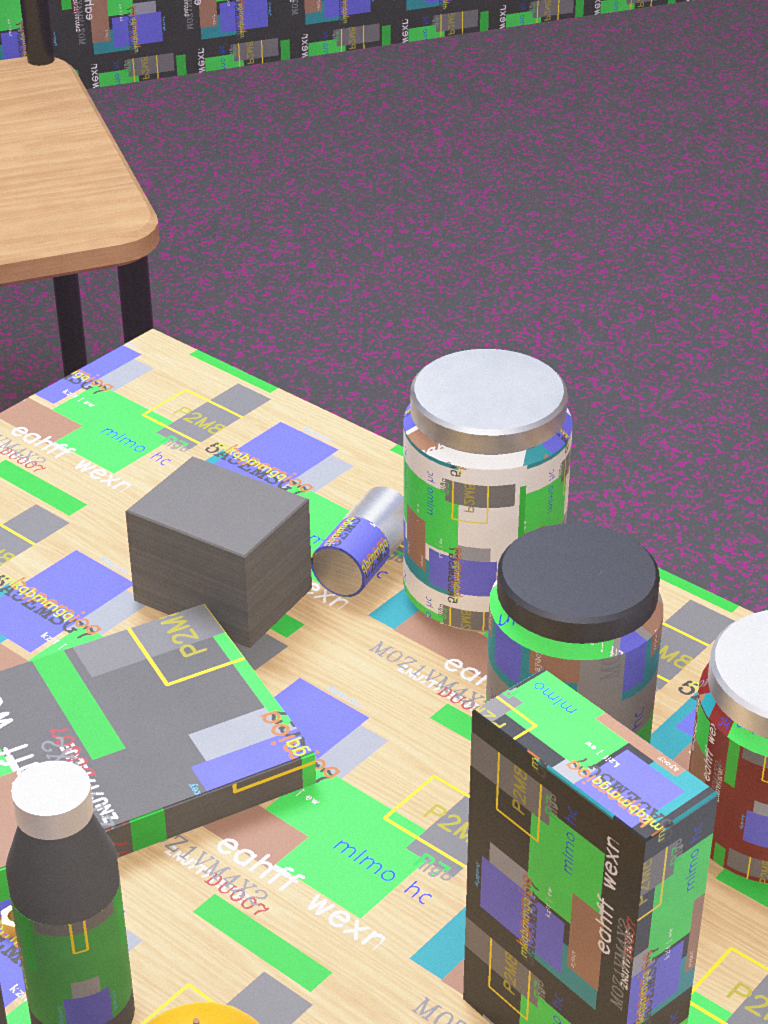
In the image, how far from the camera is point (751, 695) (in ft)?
2.784

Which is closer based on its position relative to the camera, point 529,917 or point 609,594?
point 529,917

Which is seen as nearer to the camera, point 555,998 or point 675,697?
point 555,998

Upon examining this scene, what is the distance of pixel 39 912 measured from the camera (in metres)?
0.772

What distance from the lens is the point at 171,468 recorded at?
1163 millimetres

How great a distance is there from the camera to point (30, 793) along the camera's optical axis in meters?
0.759

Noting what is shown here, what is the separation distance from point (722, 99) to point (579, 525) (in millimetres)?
2253

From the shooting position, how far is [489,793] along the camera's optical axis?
760mm

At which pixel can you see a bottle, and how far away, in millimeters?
[67,902], 768 millimeters

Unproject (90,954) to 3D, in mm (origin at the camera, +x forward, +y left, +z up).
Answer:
(789, 117, -176)

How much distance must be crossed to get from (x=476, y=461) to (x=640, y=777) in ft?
0.946

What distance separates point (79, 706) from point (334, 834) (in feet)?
0.471

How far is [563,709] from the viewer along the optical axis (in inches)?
29.33

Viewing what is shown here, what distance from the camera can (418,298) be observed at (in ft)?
8.360

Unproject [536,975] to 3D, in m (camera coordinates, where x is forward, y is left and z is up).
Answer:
(0.786, -0.061, -0.184)

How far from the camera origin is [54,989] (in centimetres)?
79.8

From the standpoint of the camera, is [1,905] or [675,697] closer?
[1,905]

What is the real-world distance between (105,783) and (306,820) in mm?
95
